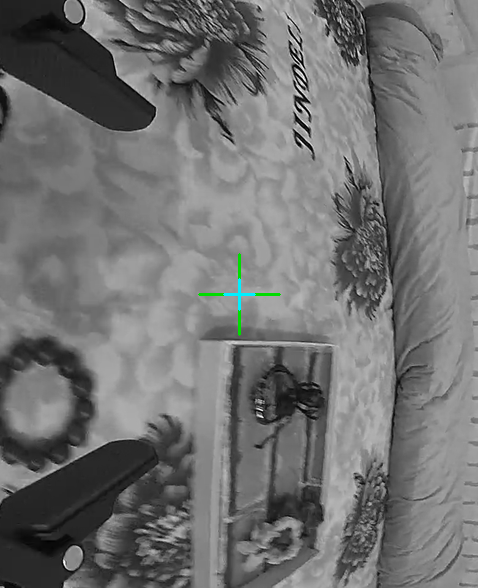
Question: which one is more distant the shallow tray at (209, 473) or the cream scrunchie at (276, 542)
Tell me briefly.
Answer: the cream scrunchie

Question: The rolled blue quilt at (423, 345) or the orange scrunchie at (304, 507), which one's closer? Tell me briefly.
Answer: The orange scrunchie is closer to the camera.

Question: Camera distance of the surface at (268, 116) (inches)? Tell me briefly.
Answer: Approximately 17.9 inches.

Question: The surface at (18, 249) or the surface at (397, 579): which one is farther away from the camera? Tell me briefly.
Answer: The surface at (397, 579) lies farther out.

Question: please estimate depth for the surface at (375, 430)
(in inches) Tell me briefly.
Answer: The camera is 27.7 inches from the surface at (375, 430).

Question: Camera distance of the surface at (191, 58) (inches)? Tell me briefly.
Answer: 13.7 inches or so.

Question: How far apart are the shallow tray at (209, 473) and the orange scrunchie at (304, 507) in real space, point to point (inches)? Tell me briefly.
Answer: Just about 7.9 inches.

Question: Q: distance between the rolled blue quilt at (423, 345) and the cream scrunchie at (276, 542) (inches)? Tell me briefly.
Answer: Just about 20.7 inches.

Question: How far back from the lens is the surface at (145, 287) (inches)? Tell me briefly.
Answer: About 12.2 inches.

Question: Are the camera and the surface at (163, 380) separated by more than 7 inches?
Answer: yes

